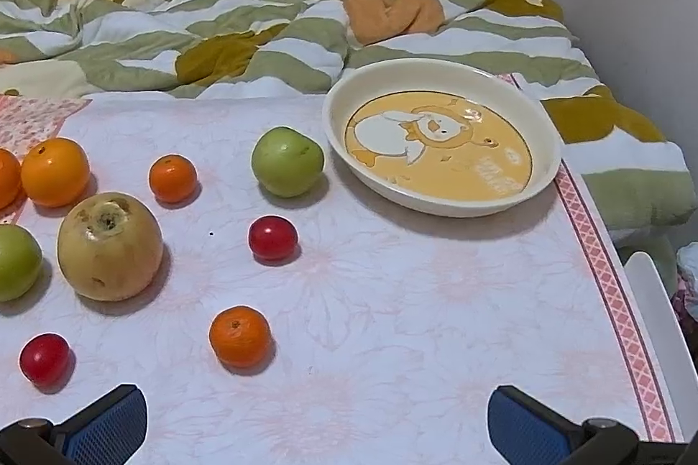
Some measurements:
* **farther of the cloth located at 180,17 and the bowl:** the cloth
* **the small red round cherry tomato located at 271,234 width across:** 3.3 centimetres
